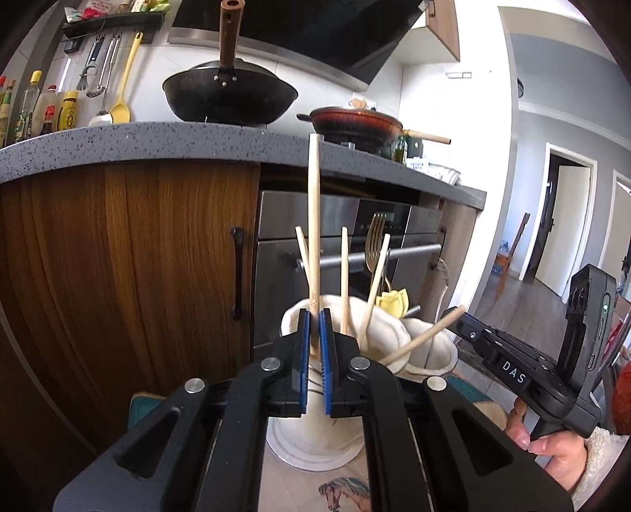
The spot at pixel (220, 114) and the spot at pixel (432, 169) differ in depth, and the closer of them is the spot at pixel (220, 114).
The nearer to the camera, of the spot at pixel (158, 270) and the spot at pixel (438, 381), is the spot at pixel (438, 381).
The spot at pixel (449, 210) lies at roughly 71.4 cm from the camera.
